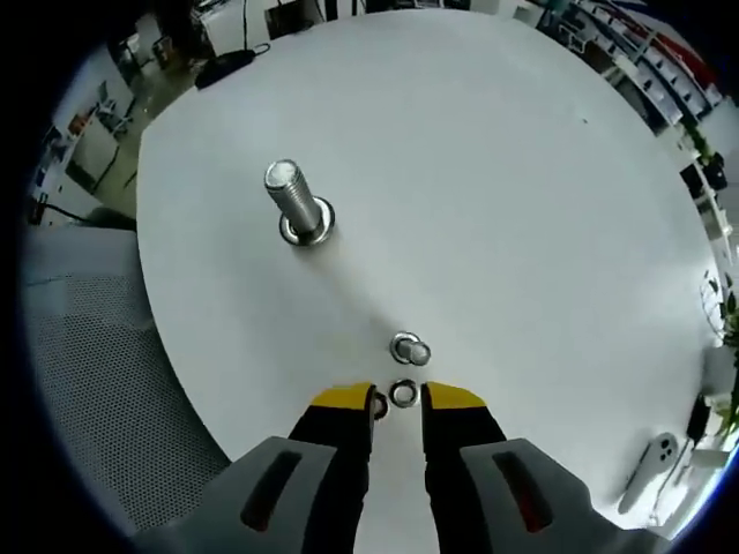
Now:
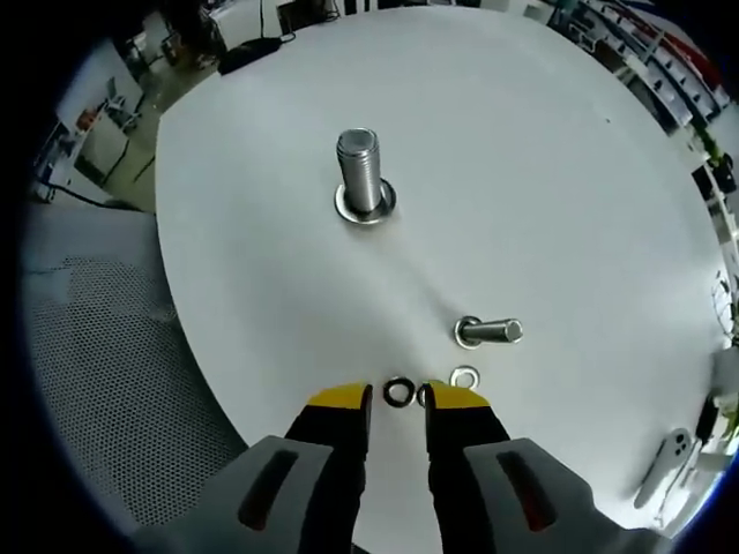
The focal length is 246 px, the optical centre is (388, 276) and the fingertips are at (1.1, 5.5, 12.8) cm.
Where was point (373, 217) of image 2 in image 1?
[314, 237]
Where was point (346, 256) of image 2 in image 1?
[294, 276]
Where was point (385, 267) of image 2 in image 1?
[330, 284]
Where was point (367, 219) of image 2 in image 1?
[309, 240]
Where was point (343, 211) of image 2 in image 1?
[287, 234]
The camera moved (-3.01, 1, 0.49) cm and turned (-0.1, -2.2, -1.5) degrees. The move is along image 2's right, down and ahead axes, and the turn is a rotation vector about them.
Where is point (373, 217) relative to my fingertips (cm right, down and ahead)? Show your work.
Same point in image 1: (314, 237)
Lens distortion: small
With the camera's turn undone = (314, 237) rotated by (0.1, 2.2, 1.5) degrees = (325, 235)
Disparity in x = 325 - 373 = -48 px
Pixels from centre = 325 - 388 = -63 px
Depth = (focal length * move right - pixels from centre * move ahead) / disparity = (246 * (-3.01) - (-63) * 0.49) / (-48) = (-740.46 - (-30.87)) / (-48) = -709.59 / (-48) = 14.8 cm
Right of the camera ~ -0.9 cm
Down from the camera ~ -3.7 cm
From the fingertips = (right, down, depth) - fingertips = (-0.9, -3.7, 14.8) - (1.1, 5.5, 12.8) = (-2.0, -9.2, 2.0) cm
If I closed now, would that point be between the fingertips? no
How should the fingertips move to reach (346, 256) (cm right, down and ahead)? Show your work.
Same point in image 1: (294, 276)
Lens distortion: too large to triangulate
Depth by eye ~ 15.1 cm
Right of the camera = (x - centre x) * depth / focal length = (346 - 388) * 15.1 / 246 = -2.6 cm
Down from the camera = (y - centre y) * depth / focal length = (256 - 276) * 15.1 / 246 = -1.2 cm
From the fingertips = (right, down, depth) - fingertips = (-2.6, -1.2, 15.1) - (1.1, 5.5, 12.8) = (-3.7, -6.7, 2.3) cm
If I closed now, would that point be between the fingertips? no
